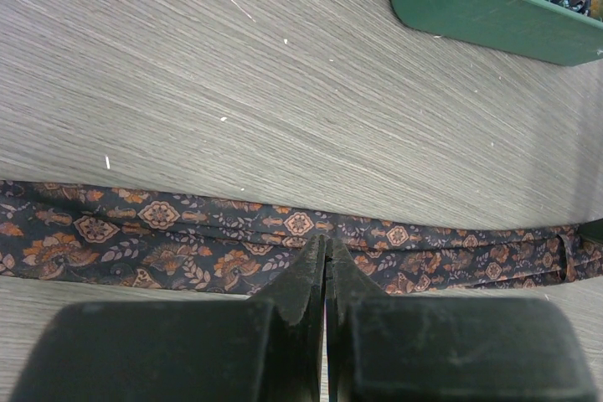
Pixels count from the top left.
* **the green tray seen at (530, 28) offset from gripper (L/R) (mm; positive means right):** 172
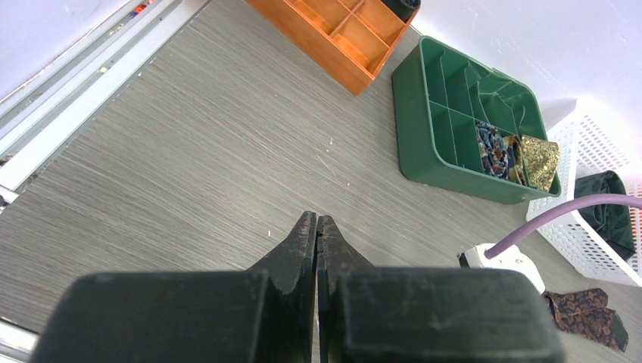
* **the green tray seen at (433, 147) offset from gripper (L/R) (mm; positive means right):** 156
